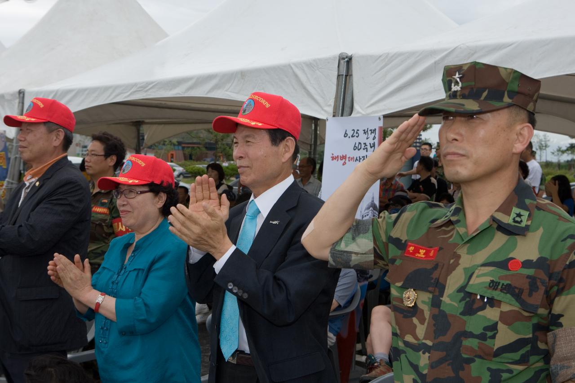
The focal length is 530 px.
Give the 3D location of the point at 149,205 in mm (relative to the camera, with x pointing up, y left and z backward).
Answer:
(-70, 675, -2578)

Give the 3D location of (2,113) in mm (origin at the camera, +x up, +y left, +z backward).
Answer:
(817, 2992, -5531)

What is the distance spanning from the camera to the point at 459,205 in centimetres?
149

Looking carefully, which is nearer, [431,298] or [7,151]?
[431,298]

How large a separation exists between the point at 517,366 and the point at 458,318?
172mm

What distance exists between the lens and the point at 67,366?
7.80ft

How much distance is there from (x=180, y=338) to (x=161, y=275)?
0.33m

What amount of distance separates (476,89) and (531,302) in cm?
57

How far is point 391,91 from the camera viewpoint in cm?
363

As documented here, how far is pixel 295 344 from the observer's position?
1871 millimetres

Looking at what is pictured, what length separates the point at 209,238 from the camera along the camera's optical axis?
1.72 meters

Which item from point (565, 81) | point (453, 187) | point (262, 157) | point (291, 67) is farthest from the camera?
point (453, 187)

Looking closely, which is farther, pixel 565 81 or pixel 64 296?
pixel 565 81

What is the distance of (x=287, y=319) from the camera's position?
1.76 m

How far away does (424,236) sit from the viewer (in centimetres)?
148

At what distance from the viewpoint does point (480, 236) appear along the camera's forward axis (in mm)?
1394

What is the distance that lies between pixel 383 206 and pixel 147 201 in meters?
4.42

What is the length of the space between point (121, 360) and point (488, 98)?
1862 mm

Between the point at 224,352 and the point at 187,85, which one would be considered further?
the point at 187,85

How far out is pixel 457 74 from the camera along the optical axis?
1498 mm

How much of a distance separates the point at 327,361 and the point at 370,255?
63cm

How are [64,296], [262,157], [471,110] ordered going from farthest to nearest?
[64,296] > [262,157] > [471,110]

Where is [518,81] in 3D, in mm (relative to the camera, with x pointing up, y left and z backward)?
(292, -609, -1390)
